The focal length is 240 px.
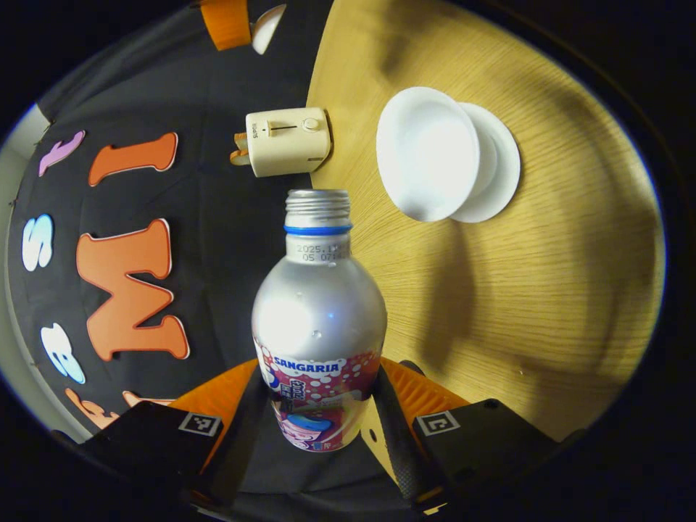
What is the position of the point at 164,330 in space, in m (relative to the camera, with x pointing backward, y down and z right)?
(-0.381, 0.180, -0.407)

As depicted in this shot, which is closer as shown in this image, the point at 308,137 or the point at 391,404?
the point at 391,404

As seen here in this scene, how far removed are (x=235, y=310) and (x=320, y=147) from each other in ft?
1.40

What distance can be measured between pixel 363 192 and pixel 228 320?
16.36 inches

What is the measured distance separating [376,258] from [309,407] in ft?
0.75

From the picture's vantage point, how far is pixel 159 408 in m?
0.05

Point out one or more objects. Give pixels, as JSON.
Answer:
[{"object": "open teacup", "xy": [431, 153]}, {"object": "water bottle", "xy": [317, 320]}]

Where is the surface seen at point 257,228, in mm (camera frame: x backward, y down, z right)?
(-503, -88, -207)

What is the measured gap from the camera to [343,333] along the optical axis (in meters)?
0.08

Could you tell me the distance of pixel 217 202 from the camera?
45.6 centimetres

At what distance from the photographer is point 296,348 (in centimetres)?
8.2

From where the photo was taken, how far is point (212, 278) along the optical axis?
17.86 inches

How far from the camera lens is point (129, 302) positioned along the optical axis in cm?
34.7

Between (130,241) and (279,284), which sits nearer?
(279,284)

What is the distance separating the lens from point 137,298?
1.175 ft

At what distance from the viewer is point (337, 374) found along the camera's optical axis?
8.7 centimetres

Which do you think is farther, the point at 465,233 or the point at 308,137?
the point at 308,137

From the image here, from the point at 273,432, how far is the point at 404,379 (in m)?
0.61
